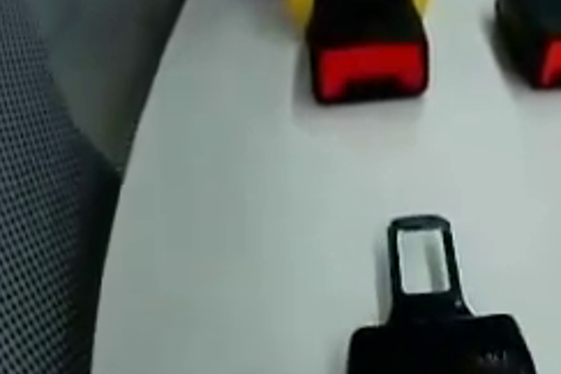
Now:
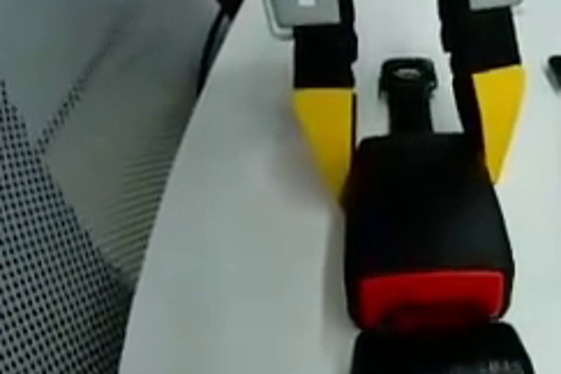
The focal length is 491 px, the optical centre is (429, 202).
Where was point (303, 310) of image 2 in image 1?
[276, 98]
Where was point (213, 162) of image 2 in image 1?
[205, 22]
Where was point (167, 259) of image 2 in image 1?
[170, 81]
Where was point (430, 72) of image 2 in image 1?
out of view
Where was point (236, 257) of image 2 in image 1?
[225, 73]
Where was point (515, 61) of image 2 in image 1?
out of view
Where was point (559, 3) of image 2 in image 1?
out of view
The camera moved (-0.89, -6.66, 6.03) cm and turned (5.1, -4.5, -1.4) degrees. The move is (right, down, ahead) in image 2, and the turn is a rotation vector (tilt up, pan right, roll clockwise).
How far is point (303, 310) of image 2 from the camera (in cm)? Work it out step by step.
In image 1: (276, 98)
Lens distortion: too large to triangulate
Depth: about 16.1 cm
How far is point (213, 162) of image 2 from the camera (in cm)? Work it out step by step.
In image 1: (205, 22)
Lens distortion: too large to triangulate
Depth: about 21.0 cm
